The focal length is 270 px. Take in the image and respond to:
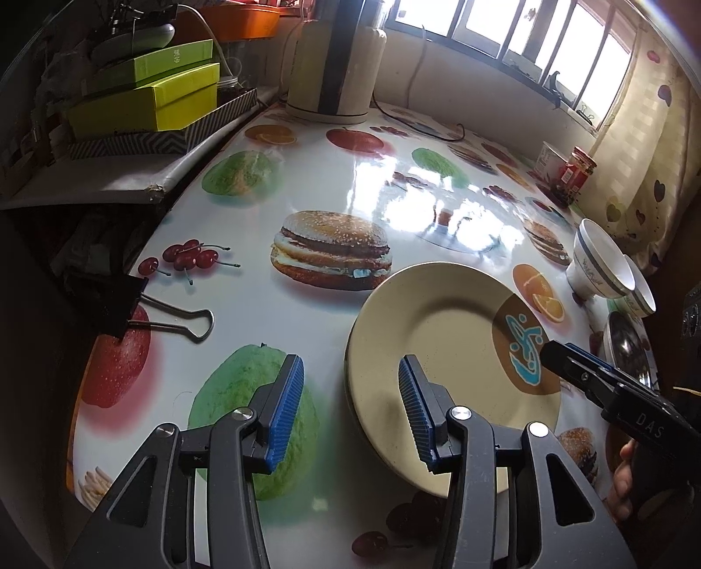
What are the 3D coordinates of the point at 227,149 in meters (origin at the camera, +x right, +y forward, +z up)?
(-0.150, 0.273, 0.179)

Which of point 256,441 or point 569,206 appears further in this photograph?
point 569,206

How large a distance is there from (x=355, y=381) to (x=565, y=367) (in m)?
0.131

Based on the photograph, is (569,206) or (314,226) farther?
(569,206)

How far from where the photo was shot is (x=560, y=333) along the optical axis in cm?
20.9

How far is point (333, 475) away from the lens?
12.0 cm

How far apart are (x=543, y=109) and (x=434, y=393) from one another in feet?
2.684

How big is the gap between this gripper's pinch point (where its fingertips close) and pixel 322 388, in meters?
0.030

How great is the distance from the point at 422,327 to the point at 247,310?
0.359 ft

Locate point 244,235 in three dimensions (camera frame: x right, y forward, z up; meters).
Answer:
(-0.083, 0.201, 0.047)

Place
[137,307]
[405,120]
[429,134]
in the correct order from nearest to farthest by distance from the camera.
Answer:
[137,307] < [429,134] < [405,120]

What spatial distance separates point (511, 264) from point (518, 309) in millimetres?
106

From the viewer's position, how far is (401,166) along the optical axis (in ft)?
1.021

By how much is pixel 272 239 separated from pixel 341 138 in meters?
0.223

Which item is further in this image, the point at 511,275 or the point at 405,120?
the point at 405,120

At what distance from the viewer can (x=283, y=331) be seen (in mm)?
163

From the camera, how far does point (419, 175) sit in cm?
31.0

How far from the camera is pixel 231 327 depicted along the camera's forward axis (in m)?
0.157

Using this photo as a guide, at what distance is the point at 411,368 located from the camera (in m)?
0.105

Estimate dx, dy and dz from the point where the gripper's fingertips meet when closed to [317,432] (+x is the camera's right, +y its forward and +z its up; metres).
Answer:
(-0.017, 0.002, -0.041)

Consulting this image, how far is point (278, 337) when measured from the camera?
0.526 feet

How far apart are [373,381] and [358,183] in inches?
8.45

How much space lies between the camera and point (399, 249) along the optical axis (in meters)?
0.222

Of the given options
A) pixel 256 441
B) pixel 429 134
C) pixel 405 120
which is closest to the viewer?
pixel 256 441

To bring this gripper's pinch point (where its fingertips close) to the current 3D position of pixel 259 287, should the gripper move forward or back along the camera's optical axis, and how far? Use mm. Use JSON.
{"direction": "forward", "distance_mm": 47}

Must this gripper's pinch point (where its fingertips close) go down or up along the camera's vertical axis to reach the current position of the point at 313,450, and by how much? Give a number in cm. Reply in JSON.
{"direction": "down", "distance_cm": 4.9}

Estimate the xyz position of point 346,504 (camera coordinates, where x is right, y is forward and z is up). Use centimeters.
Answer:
(-0.1, 11.1, -11.1)
